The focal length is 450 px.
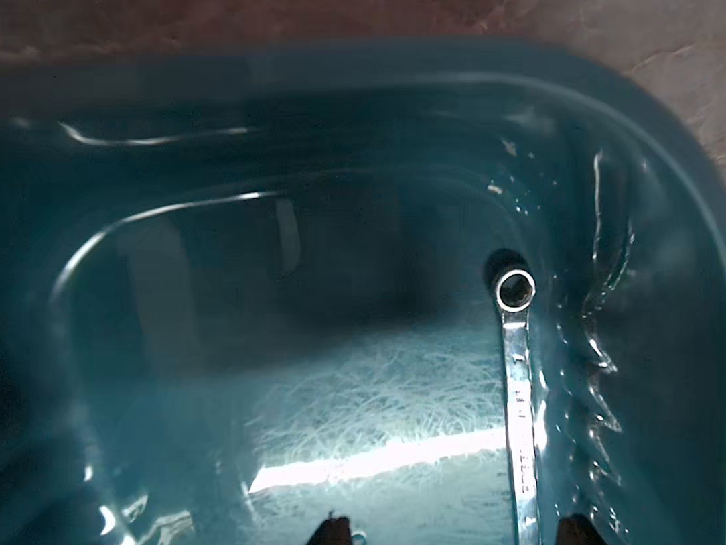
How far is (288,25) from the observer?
0.121m

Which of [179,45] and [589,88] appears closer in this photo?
[589,88]

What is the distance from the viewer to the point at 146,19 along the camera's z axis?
0.398 feet

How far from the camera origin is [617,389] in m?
0.111

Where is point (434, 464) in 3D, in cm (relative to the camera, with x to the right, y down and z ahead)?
(2.3, 5.7, 14.1)

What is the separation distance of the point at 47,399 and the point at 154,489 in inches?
1.39

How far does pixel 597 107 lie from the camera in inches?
2.35

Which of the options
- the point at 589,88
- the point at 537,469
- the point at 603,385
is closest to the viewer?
the point at 589,88

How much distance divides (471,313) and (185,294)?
0.078 metres

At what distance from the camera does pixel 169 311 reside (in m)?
0.131

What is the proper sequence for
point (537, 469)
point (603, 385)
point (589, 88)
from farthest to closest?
point (537, 469), point (603, 385), point (589, 88)

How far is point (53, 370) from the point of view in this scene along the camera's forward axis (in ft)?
0.422

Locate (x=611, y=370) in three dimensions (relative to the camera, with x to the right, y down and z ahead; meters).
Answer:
(0.069, 0.025, 0.113)

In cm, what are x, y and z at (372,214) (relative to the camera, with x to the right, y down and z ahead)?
(0.4, -1.5, 12.6)

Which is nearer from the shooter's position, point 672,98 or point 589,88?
point 589,88

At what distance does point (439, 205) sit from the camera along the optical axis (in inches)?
4.90

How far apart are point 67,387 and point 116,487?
0.030m

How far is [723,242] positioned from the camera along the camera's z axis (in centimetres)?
6.4

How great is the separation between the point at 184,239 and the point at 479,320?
0.082 m

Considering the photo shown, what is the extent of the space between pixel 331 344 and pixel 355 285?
0.058 feet

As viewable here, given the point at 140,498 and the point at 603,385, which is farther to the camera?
the point at 140,498

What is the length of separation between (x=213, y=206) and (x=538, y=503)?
0.428 feet

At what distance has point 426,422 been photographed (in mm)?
138
